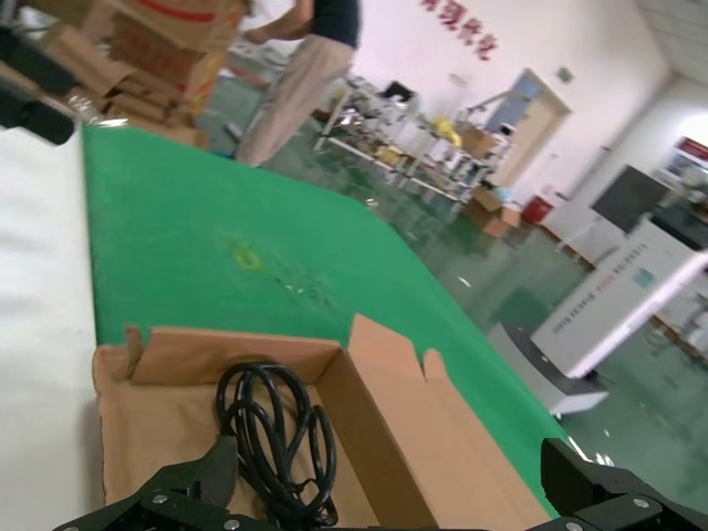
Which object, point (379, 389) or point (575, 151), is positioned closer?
point (379, 389)

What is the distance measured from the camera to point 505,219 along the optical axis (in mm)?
5412

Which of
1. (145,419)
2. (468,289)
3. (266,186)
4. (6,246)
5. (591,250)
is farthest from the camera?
(591,250)

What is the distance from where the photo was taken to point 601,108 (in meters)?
6.19

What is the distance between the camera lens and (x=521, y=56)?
5.42m

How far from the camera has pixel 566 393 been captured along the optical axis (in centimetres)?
204.7

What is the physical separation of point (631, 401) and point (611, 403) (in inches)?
14.44

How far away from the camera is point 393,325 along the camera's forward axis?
0.61 meters

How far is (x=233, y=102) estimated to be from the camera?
3965 mm

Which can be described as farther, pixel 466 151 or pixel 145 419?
pixel 466 151

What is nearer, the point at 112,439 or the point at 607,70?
the point at 112,439

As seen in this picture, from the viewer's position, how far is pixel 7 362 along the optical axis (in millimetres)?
287

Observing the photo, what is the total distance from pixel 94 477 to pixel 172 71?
1580mm

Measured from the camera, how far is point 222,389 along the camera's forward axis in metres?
0.34

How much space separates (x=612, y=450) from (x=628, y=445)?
257 millimetres

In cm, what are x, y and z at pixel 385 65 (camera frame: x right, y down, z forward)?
(33.4, -231.9, 494.7)

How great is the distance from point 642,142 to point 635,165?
34.3 centimetres

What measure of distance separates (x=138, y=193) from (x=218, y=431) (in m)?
0.34

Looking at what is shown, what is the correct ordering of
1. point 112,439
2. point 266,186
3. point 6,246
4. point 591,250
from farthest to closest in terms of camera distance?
point 591,250 > point 266,186 > point 6,246 > point 112,439

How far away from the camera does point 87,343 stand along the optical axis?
331 millimetres

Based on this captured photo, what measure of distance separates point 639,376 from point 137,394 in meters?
4.53

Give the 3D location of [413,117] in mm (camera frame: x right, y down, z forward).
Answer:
(606, -1605, 4621)

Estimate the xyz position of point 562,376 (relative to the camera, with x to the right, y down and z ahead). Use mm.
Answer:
(1056, 556, 2206)
